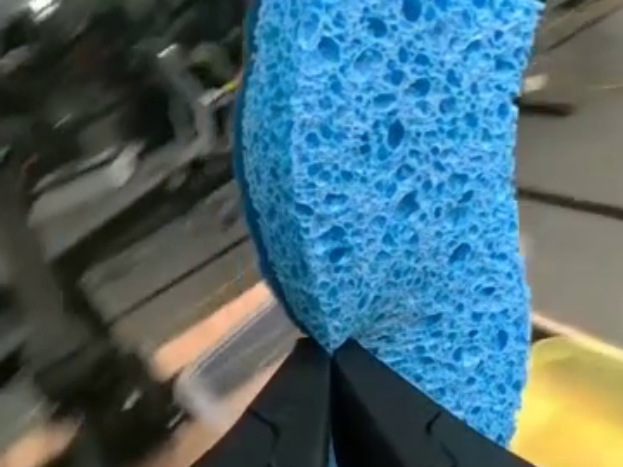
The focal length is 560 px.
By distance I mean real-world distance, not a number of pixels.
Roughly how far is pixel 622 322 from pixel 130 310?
86.41 inches

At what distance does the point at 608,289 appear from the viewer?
1.771m

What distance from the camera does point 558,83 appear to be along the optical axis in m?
3.232

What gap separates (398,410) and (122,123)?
370.8 cm

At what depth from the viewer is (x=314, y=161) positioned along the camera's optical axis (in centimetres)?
9.0

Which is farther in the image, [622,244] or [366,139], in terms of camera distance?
[622,244]

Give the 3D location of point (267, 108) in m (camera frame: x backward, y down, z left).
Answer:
(-0.090, -0.020, 0.007)

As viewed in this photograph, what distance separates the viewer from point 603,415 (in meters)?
0.444

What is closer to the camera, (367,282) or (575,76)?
(367,282)

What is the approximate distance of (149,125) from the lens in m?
3.561

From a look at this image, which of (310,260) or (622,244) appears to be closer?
(310,260)

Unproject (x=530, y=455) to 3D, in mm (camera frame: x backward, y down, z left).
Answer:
(-443, 176, -172)

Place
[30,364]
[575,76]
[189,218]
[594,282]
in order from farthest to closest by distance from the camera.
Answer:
1. [189,218]
2. [575,76]
3. [594,282]
4. [30,364]

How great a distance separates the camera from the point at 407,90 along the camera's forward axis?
0.103m

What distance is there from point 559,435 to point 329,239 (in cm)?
43.3

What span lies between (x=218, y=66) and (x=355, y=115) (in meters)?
3.499

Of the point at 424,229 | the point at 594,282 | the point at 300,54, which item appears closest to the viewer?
the point at 300,54

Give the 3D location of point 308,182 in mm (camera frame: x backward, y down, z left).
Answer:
(-90, -8, 1)

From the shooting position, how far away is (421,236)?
0.351 feet

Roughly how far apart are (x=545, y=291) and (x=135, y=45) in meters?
2.761

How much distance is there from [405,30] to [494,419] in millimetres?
86

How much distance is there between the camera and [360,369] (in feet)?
0.291

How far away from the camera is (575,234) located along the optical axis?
2.062 m
